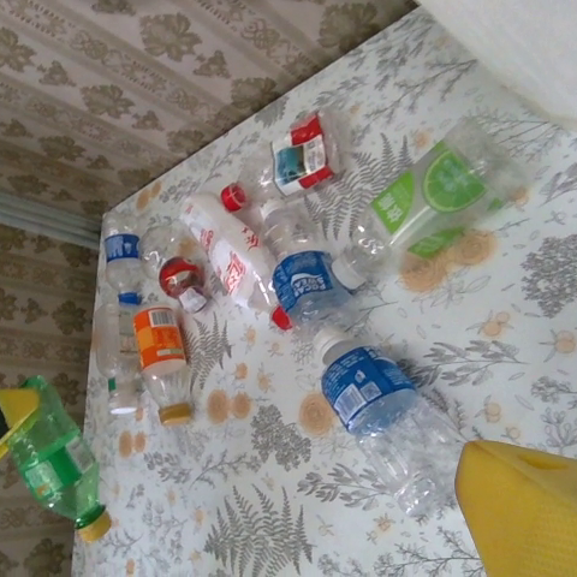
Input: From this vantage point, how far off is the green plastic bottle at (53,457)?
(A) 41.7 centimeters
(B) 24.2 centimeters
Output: (A) 41.7 centimeters
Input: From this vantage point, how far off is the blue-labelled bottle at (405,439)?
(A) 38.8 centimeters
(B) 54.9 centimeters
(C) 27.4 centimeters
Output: (A) 38.8 centimeters
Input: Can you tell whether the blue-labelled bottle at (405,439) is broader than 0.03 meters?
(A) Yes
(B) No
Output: (A) Yes
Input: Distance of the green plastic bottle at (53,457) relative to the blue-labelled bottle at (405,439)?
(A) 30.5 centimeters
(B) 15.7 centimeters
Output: (A) 30.5 centimeters
